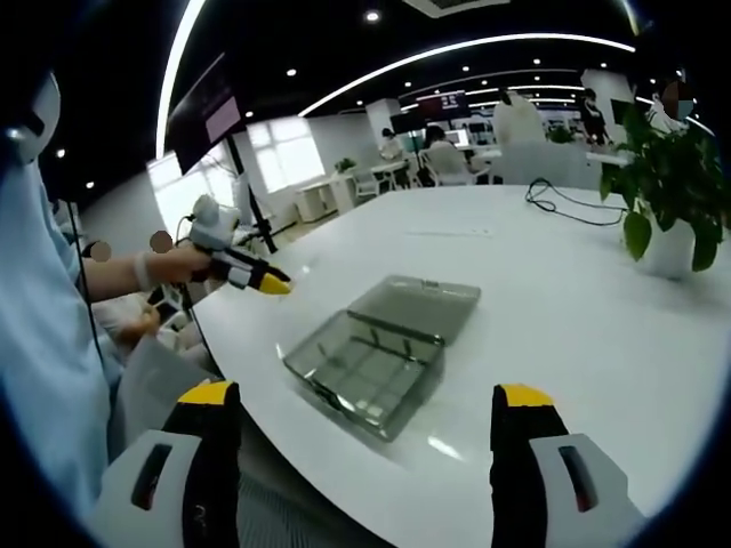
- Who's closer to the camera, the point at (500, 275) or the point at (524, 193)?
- The point at (500, 275).
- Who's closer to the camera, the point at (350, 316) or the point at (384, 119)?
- The point at (350, 316).
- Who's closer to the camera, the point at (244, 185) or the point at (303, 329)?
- The point at (303, 329).
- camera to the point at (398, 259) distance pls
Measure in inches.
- It's about 21.4 inches away.
